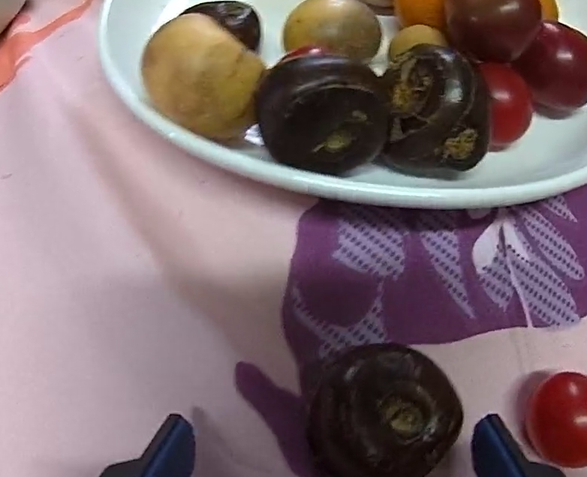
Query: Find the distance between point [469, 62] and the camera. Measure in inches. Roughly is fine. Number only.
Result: 5
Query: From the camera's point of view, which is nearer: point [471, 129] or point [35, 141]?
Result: point [471, 129]
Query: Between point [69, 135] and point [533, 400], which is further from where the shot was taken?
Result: point [69, 135]
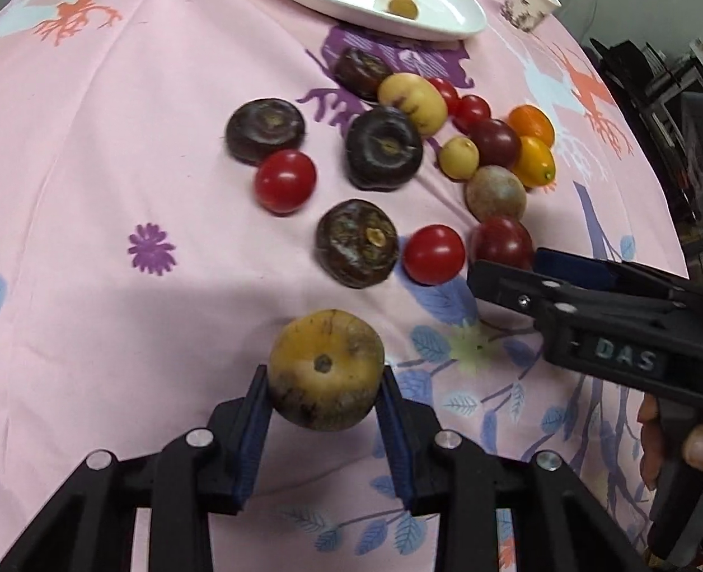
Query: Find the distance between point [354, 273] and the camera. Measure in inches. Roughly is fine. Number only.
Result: 6
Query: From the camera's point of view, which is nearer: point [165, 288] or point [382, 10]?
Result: point [165, 288]
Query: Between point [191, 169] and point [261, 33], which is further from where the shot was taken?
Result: point [261, 33]
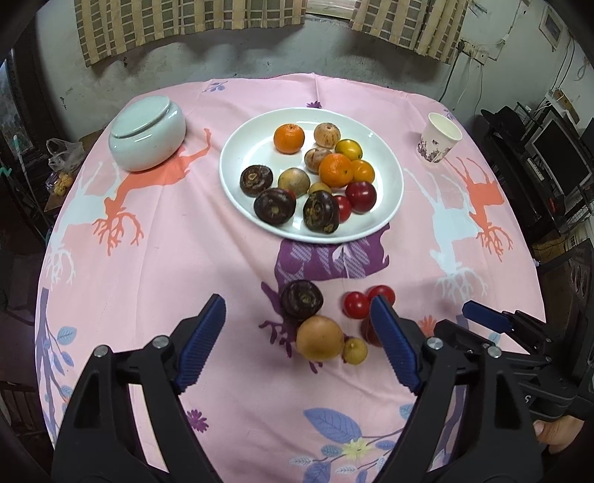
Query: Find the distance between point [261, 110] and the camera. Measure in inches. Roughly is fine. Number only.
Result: 14
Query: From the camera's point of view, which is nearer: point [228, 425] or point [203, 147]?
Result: point [228, 425]
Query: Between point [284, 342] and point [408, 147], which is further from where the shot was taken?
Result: point [408, 147]
